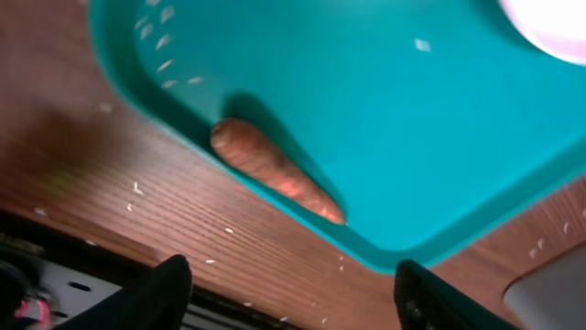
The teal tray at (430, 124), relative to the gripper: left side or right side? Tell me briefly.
The teal tray at (430, 124) lies to the gripper's right.
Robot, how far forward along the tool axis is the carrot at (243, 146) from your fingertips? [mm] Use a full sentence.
In the gripper's forward direction, the gap from the tips to the carrot at (243, 146) measures 85 millimetres.
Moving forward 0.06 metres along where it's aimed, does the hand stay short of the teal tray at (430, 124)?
Yes
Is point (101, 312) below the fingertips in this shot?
Yes.
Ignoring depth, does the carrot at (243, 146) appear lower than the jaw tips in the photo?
No.
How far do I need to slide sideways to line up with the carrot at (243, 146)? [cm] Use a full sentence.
Lining my fingers up with the carrot at (243, 146) takes a sideways move of 3 centimetres to the left.
